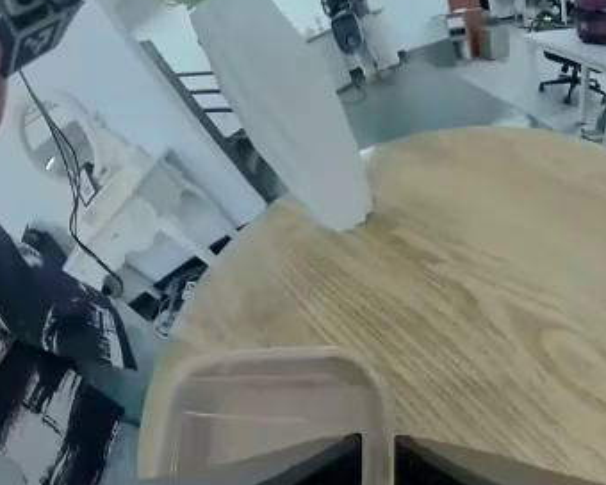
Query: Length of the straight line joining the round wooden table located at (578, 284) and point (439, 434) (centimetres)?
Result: 12.7 centimeters
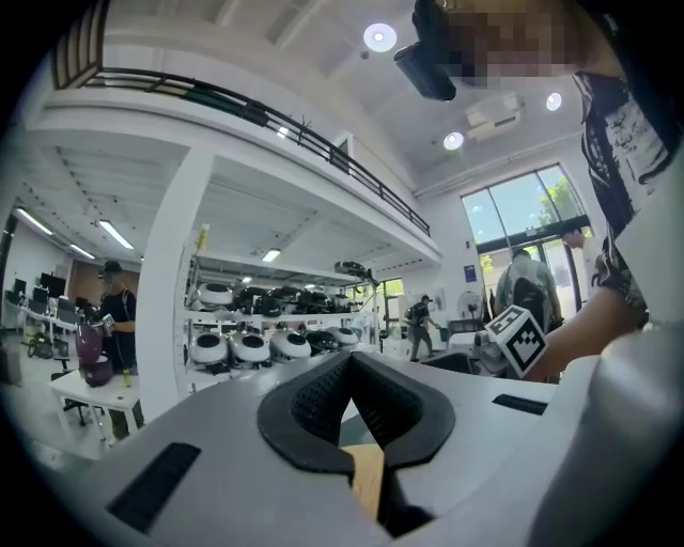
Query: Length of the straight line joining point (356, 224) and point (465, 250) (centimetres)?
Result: 356.5 centimeters
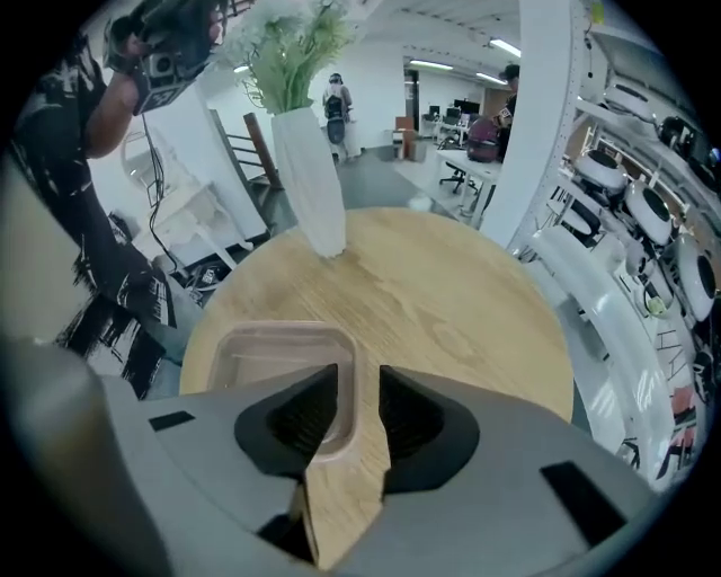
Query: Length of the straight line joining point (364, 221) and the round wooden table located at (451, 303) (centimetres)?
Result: 22.1 centimeters
